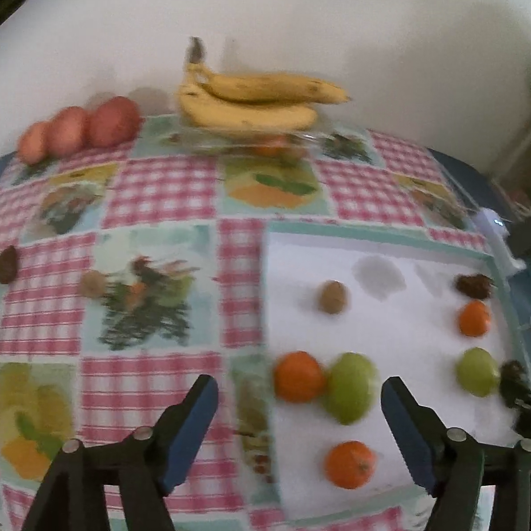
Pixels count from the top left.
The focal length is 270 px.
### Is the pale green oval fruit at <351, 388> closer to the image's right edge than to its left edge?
yes

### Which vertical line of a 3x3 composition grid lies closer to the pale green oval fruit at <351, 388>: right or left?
right

